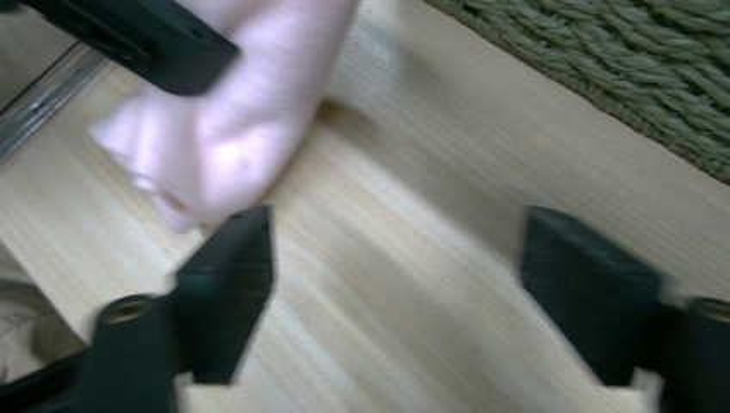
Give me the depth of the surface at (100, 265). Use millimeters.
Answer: I'd say 138 mm.
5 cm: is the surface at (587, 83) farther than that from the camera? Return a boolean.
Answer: true
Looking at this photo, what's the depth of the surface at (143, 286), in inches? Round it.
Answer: Estimated at 5 in.
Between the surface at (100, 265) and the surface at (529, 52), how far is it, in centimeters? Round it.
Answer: I'd say 17 cm.
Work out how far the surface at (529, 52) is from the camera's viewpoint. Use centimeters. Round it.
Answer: The depth is 12 cm.
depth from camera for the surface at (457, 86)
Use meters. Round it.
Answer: Estimated at 0.13 m.
